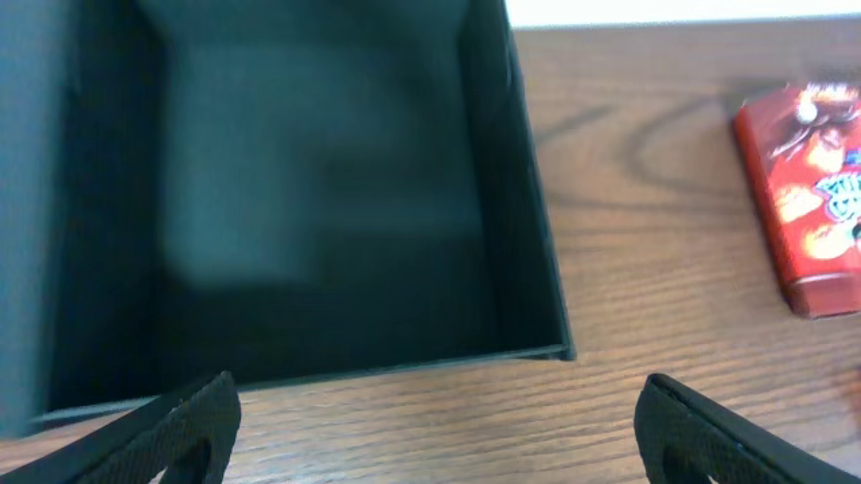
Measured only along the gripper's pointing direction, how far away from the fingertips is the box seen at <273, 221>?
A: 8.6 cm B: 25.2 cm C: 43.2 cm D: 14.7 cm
D
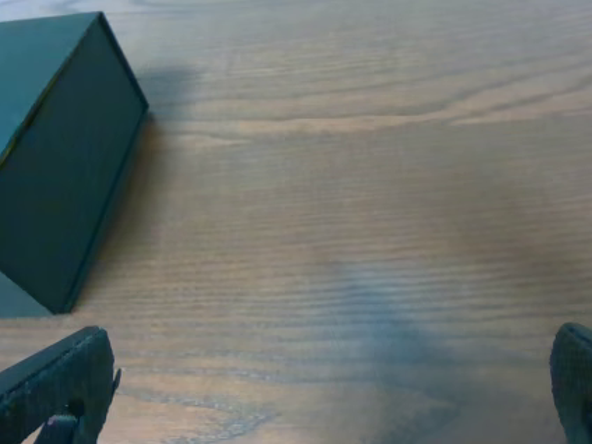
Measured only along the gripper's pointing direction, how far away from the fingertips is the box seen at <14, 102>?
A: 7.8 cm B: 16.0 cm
B
